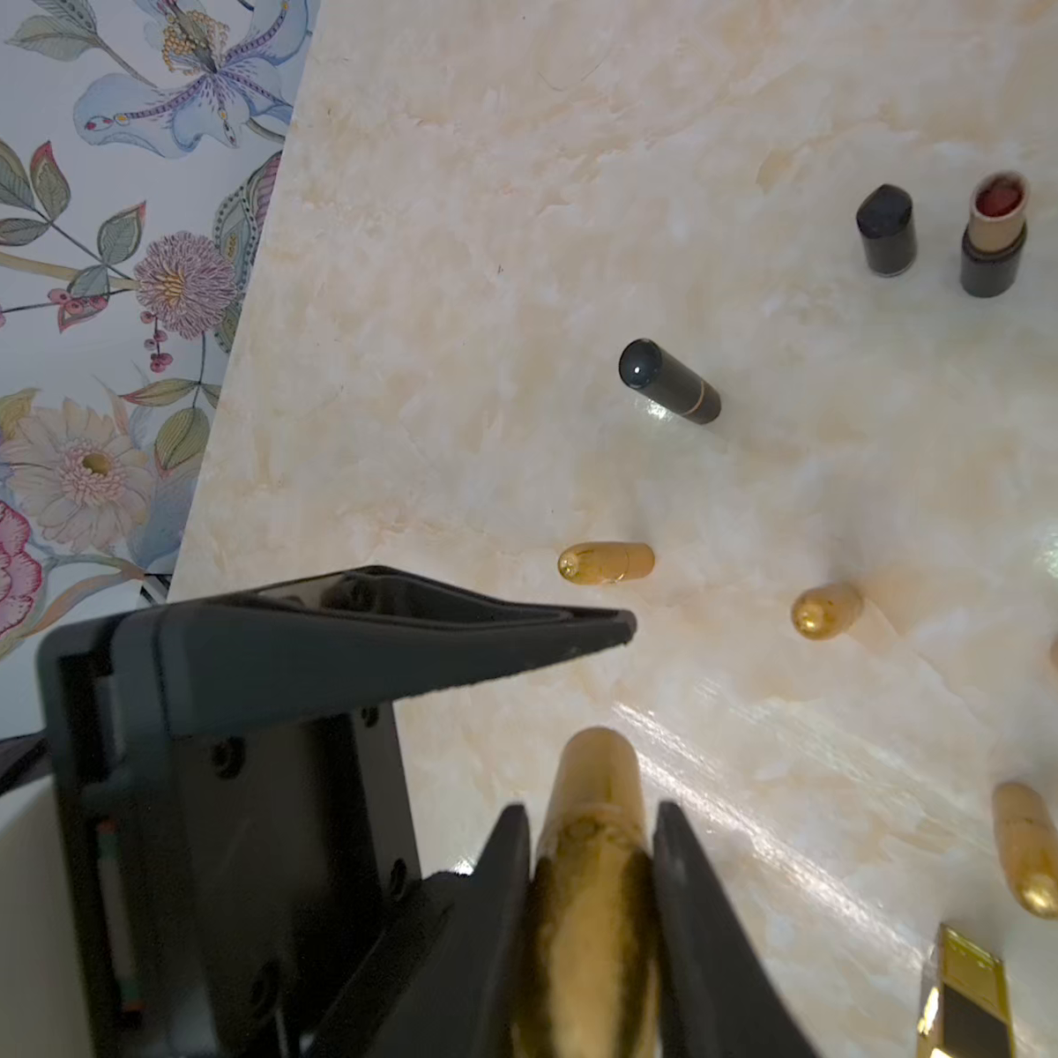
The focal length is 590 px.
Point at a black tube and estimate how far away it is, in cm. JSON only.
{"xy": [888, 207], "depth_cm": 23.3}
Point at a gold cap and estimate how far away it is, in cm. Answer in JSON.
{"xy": [600, 560], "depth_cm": 27.3}
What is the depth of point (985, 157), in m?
0.25
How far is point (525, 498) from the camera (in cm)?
36.4
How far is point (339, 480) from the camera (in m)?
0.46
